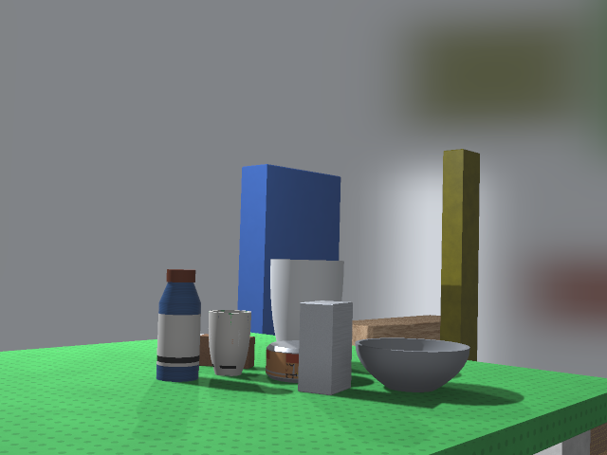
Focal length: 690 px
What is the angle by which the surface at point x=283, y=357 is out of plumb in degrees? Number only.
0

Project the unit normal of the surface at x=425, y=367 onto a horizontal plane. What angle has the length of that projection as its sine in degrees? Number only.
64

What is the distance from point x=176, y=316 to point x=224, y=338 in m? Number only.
0.062

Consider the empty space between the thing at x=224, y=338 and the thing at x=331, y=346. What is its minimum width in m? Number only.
0.087

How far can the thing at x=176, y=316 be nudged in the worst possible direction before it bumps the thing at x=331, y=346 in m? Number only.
0.116

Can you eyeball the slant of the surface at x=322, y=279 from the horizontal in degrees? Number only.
88

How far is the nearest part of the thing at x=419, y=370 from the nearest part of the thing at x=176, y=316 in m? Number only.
0.162

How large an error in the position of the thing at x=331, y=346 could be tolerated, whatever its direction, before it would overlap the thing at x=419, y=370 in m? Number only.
0.005

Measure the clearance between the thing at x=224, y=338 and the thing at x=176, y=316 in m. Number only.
0.015

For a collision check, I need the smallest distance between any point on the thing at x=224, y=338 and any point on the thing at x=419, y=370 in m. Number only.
0.119

